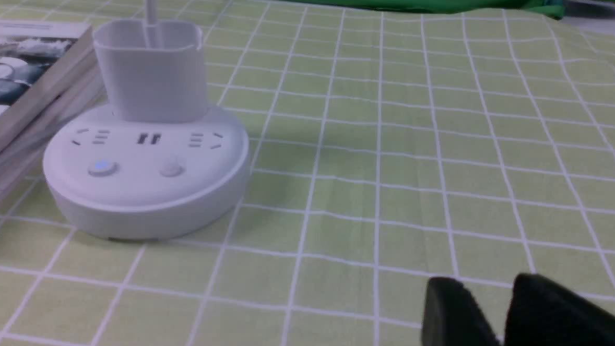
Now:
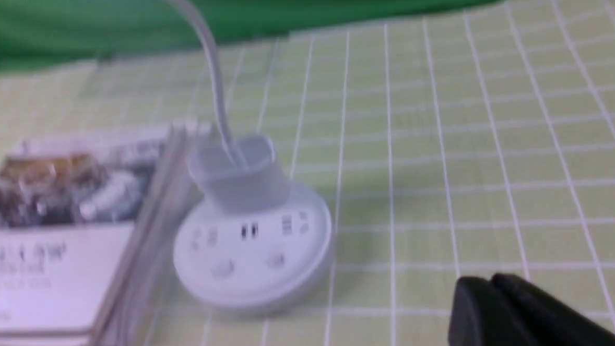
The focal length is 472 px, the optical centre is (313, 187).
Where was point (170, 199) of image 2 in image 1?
[64, 105]
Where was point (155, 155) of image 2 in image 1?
[60, 49]
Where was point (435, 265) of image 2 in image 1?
[353, 216]
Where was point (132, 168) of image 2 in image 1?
[28, 56]
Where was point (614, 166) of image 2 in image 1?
[546, 160]
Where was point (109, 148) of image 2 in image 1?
[8, 36]
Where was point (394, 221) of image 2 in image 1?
[318, 170]
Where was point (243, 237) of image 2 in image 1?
[140, 142]
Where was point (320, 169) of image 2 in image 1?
[247, 111]
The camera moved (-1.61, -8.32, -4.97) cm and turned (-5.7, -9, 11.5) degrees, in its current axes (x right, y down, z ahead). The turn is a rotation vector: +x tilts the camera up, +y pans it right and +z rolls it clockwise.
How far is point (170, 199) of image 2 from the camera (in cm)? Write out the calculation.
Match in image 1: (64, 105)
Lens distortion: small
Without the rotation = (64, 105) rotated by (5.7, 9, -11.5) degrees = (134, 105)
Disparity in y = 105 − 199 = -94 px
Pixels from centre = 105 − 187 = -82 px
Depth = (focal length × move down − pixels from centre × move ahead) / disparity = (472 × (-8.32) − (-82) × (-4.97)) / (-94) = (-3927.04 − 407.54) / (-94) = -4334.58 / (-94) = 46.1 cm
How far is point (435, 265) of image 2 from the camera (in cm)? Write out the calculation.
Match in image 1: (353, 216)
Lens distortion: small
Without the rotation = (353, 216) rotated by (5.7, 9, -11.5) degrees = (429, 153)
Disparity in y = 153 − 265 = -112 px
Pixels from centre = 153 − 187 = -34 px
Depth = (focal length × move down − pixels from centre × move ahead) / disparity = (472 × (-8.32) − (-34) × (-4.97)) / (-112) = (-3927.04 − 168.98) / (-112) = -4096.02 / (-112) = 36.6 cm
